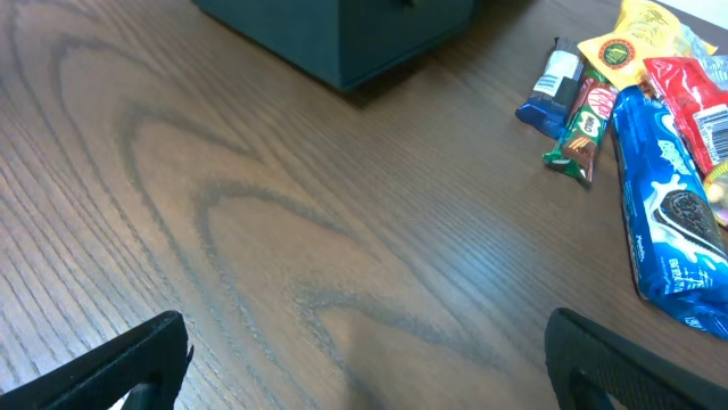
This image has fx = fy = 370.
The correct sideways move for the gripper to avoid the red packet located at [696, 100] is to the left.
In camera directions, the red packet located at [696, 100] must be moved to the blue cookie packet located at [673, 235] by 3.5 inches to the left, 3.9 inches down and 3.2 inches back.
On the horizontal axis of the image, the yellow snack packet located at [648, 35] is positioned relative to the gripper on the right.
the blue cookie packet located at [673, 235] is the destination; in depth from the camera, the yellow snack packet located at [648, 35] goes closer
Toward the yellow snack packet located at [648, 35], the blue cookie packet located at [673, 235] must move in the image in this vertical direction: up.
